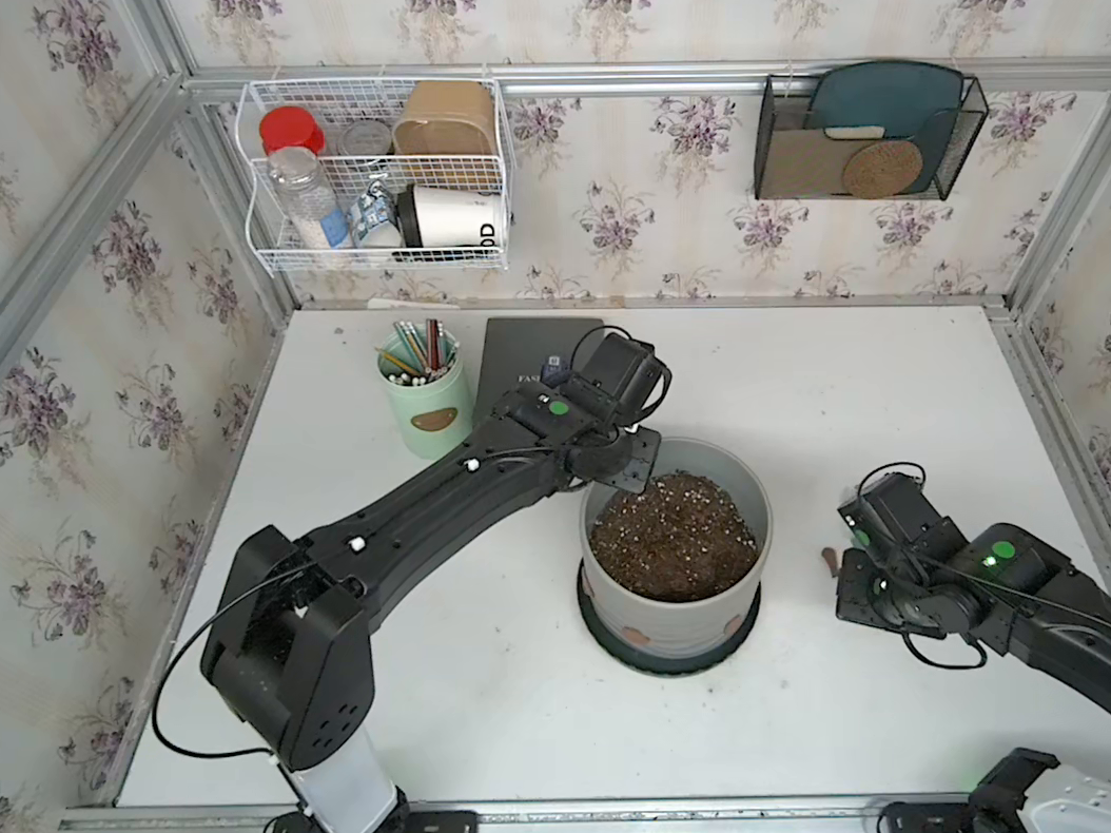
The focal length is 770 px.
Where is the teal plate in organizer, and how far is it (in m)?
(914, 102), 0.956 m
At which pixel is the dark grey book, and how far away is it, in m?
(510, 349), 1.113 m
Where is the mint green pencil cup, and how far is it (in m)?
(430, 395), 0.925 m
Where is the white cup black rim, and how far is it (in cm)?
(425, 217), 94.8 cm
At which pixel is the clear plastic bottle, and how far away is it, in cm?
(299, 179), 85.9 cm
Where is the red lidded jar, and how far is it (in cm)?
(288, 124), 93.8 cm
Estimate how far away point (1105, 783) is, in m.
0.612
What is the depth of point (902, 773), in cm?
80.1
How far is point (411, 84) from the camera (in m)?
0.936
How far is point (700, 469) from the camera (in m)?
0.895
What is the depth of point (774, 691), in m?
0.855
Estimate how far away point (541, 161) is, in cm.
109.1
